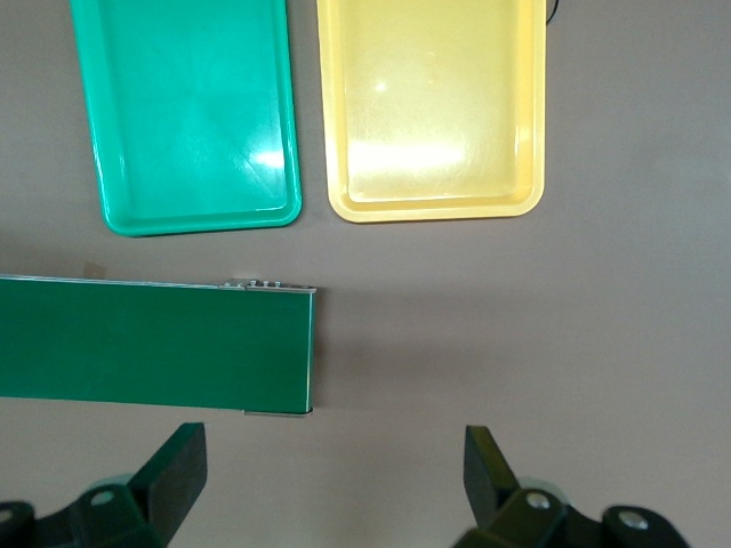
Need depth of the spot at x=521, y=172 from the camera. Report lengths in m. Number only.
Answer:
0.554
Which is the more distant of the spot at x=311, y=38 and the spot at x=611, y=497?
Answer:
spot at x=611, y=497
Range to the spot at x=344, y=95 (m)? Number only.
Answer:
0.548
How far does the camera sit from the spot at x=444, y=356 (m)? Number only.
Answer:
0.596
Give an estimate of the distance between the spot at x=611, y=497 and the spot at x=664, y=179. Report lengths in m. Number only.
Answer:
0.444
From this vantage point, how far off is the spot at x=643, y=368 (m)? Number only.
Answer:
0.595
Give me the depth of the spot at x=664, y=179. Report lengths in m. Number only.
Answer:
0.559
